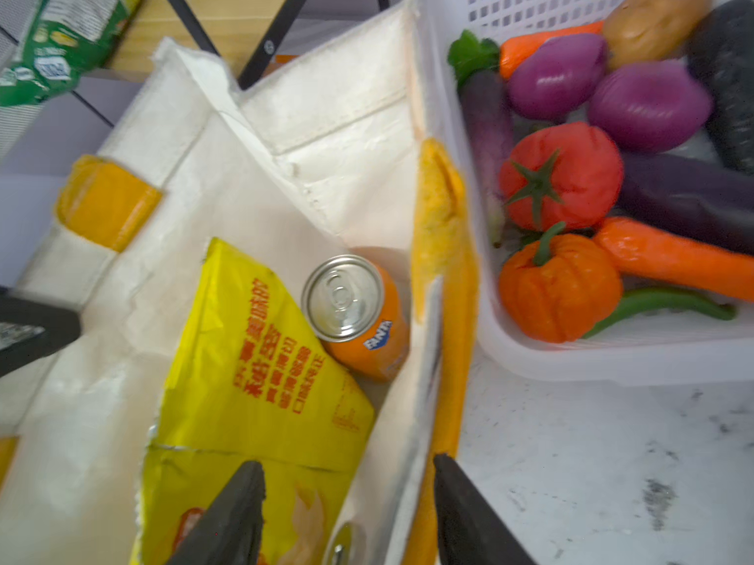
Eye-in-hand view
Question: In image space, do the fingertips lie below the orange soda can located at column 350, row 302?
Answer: yes

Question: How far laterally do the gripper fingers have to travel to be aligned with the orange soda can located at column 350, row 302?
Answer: right: 0.3 inches

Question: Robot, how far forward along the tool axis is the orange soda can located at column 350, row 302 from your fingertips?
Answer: approximately 4.6 inches

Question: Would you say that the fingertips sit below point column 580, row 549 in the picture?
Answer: no

